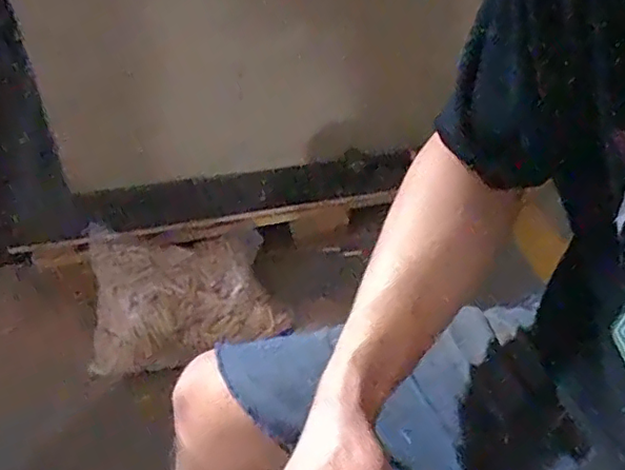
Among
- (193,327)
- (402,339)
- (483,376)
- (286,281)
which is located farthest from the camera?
(286,281)

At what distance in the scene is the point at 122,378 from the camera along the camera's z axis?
3.492 feet

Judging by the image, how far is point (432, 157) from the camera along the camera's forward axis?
443mm

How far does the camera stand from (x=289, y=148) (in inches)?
47.67

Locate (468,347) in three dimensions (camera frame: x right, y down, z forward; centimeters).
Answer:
(13.3, 9.6, 51.5)

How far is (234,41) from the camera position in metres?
1.002

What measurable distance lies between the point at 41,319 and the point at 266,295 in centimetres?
48.6

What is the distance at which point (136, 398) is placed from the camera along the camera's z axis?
1057mm

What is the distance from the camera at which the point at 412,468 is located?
0.480m

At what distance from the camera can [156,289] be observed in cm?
106.4

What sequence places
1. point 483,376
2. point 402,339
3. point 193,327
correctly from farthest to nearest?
1. point 193,327
2. point 483,376
3. point 402,339

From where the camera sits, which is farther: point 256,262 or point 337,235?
point 337,235

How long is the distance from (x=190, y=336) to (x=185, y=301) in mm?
63

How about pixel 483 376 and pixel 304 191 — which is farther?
pixel 304 191

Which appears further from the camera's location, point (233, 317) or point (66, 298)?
point (66, 298)

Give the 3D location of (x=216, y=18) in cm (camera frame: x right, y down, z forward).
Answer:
(-15.2, -34.2, 95.5)

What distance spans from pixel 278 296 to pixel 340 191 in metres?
0.259

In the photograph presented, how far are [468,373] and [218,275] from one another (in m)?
0.671

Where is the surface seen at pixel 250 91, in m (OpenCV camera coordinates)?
(-0.113, -0.265, 1.112)

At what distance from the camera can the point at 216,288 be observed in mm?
1092

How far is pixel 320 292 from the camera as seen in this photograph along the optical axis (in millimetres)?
1226

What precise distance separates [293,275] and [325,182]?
0.211m

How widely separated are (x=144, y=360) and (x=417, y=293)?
768mm
